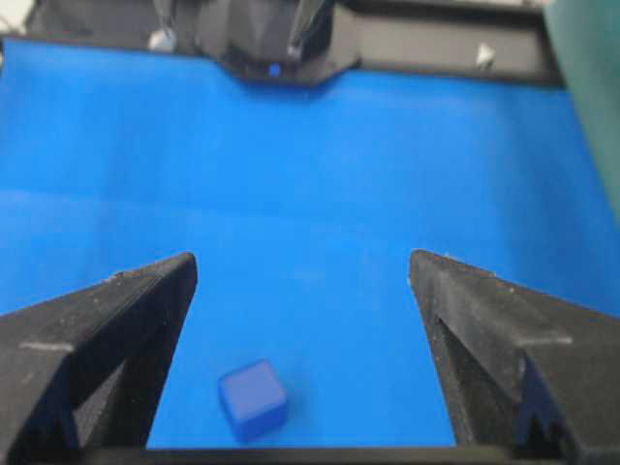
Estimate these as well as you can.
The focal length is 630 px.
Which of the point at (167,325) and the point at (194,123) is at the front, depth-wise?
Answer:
point at (167,325)
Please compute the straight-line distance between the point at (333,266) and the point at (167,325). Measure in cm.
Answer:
44.0
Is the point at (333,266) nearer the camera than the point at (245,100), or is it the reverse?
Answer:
point at (333,266)
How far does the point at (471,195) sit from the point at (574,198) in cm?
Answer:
11.2
